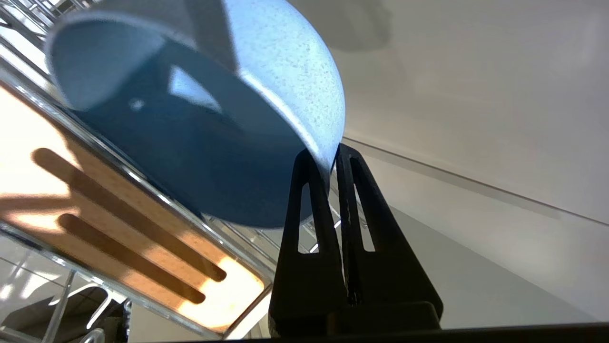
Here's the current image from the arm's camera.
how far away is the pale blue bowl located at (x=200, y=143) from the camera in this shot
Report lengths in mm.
Around 187 mm
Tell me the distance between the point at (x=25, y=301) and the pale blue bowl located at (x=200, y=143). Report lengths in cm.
Around 78.8 cm
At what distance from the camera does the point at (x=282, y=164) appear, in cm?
Around 17.9 cm
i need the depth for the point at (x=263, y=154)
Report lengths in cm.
Around 18.3 cm
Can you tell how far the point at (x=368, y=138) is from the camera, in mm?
Around 424 mm
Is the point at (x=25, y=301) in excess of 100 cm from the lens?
No
